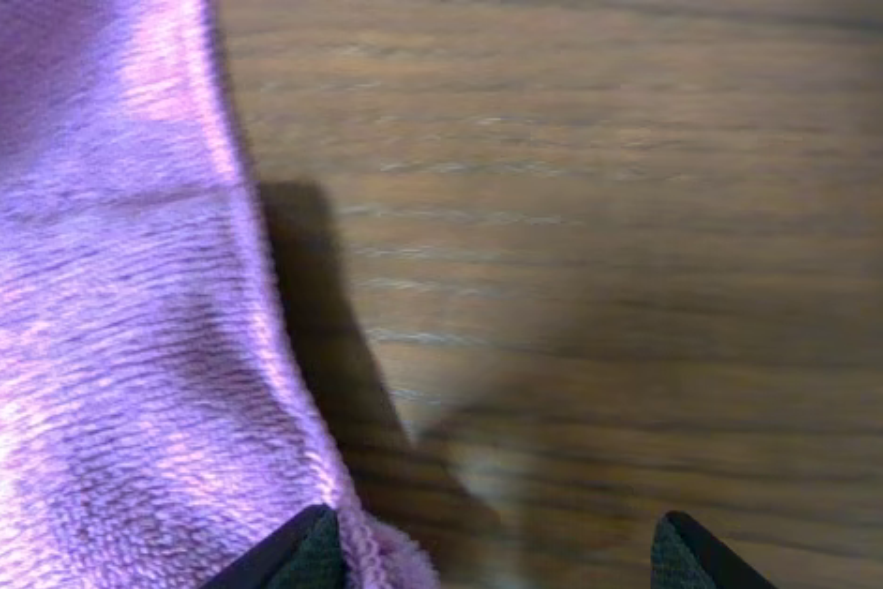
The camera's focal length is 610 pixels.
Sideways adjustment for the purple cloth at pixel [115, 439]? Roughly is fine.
Left: 6 centimeters
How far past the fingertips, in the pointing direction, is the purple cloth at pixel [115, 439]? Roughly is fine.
~1 centimeter
